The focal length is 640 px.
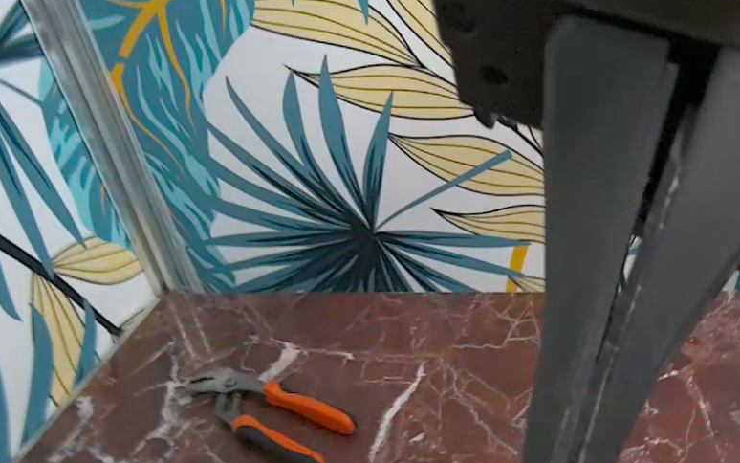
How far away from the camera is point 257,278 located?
907 mm

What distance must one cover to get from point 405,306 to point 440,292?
90 mm

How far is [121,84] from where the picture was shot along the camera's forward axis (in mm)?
827

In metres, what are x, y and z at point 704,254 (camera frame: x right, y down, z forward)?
(0.053, 0.003, 0.093)

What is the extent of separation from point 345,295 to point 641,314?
71.0 centimetres

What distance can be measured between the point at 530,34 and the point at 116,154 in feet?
2.522

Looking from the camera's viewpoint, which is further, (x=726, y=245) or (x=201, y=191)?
(x=201, y=191)

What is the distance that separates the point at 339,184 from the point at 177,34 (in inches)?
8.21

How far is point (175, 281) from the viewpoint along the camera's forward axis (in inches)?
35.81

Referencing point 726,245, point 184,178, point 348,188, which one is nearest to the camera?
point 726,245

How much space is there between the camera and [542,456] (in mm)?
100

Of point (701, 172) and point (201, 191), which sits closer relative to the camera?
point (701, 172)

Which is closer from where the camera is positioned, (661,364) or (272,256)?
(661,364)

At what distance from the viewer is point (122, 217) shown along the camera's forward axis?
34.48 inches

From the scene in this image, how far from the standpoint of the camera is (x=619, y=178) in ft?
0.329

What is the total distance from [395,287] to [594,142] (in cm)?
75.1

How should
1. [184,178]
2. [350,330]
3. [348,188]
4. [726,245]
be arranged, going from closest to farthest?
[726,245] < [350,330] < [348,188] < [184,178]

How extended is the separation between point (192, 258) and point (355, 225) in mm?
232

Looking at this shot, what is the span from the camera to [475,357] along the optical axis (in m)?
0.648

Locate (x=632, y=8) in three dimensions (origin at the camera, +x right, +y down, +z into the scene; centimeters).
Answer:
(4.3, -3.4, 10.4)

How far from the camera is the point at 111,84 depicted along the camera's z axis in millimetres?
829

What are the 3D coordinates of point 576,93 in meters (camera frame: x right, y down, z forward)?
(0.034, -0.021, 0.106)

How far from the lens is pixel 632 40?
0.103 m
